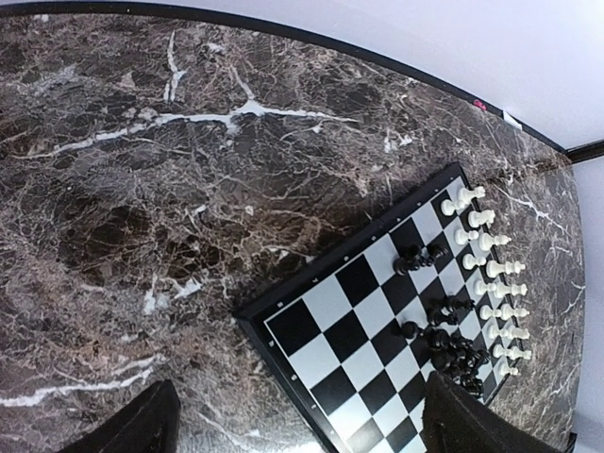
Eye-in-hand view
<question>What is the depth value of the board at 348,330 (centimetres)?</question>
<answer>The depth is 24.0cm.</answer>
<question>Does point 36,346 or point 322,153 sit farther from the camera?</question>
<answer>It's point 322,153.</answer>
<question>Which has the larger distance to the camera, point 27,366 or point 111,89?</question>
<answer>Point 111,89, it's more distant.</answer>
